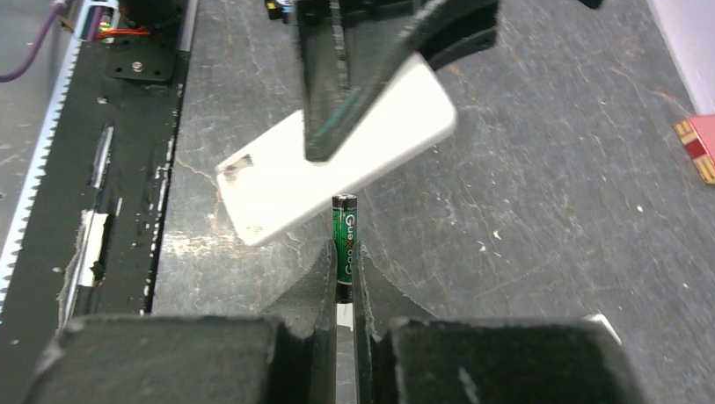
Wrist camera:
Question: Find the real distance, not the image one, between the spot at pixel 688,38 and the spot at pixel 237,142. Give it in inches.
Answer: Approximately 27.7 inches.

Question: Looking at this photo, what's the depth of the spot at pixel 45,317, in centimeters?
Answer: Approximately 31.6 centimeters.

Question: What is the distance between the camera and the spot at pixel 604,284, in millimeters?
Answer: Approximately 426 millimeters.

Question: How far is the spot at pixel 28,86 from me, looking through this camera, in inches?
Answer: Approximately 15.5 inches.

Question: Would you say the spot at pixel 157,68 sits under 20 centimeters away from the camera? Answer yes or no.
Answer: No.

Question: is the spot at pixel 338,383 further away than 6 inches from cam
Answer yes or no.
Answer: No.

